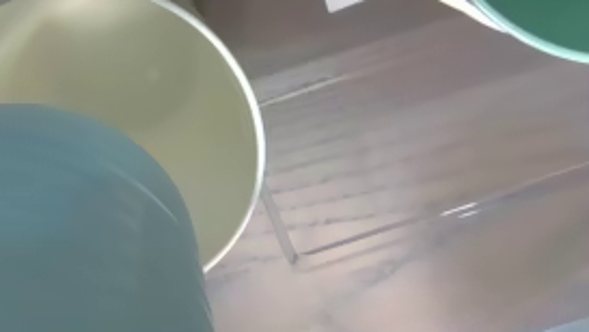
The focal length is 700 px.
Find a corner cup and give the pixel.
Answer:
(130, 89)

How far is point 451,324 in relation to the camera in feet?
0.989

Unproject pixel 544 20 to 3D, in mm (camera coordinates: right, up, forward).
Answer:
(44, 26, 132)

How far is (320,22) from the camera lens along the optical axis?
240 millimetres

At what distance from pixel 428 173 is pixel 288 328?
8.5 centimetres

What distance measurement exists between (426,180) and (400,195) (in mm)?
11

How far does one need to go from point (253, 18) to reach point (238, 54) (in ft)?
0.045

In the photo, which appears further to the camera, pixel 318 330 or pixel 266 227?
pixel 318 330

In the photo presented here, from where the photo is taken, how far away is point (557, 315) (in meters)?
0.306

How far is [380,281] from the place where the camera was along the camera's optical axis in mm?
288

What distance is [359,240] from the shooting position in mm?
278

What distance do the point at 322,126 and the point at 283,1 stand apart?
0.048m

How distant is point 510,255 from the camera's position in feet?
0.954

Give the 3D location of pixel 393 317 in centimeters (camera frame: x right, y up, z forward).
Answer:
(4.0, -6.2, 29.6)

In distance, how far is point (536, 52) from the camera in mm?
257

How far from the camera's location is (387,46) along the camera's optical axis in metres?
0.247

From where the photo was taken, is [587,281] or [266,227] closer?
[266,227]
